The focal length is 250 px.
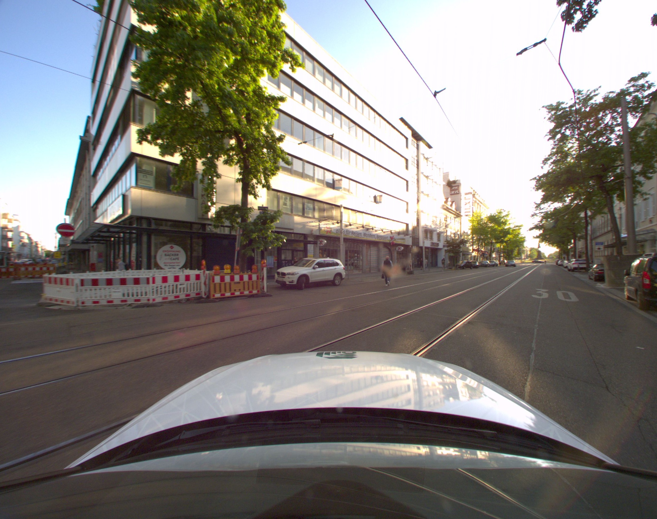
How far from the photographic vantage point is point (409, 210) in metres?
35.4

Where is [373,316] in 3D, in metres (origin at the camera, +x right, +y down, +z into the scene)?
(1.16, 1.63, 6.95)

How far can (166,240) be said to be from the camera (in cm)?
2507

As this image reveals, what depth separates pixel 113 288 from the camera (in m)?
8.39

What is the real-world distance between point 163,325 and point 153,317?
61.3 inches

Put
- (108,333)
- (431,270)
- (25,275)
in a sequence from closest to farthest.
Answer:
(108,333) → (25,275) → (431,270)

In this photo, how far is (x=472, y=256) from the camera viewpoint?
6525cm

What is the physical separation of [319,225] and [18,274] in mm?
26301

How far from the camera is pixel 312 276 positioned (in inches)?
556

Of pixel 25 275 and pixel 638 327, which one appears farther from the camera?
pixel 25 275

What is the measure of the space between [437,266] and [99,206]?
48.3 m

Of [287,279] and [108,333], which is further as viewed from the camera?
[287,279]

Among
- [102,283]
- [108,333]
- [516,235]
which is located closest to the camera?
[108,333]

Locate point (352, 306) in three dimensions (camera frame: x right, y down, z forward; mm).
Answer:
(664, 1654, 8578)

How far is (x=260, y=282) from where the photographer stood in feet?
36.8

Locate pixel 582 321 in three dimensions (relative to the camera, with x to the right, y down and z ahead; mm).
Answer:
(6541, 1640, 6443)

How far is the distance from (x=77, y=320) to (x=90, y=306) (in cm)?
91

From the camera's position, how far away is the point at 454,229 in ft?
173

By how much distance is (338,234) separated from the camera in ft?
77.1

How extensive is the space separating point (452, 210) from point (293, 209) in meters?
40.7

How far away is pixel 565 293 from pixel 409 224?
2455 centimetres

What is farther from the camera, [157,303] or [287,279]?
[287,279]

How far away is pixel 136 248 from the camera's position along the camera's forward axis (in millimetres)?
12631
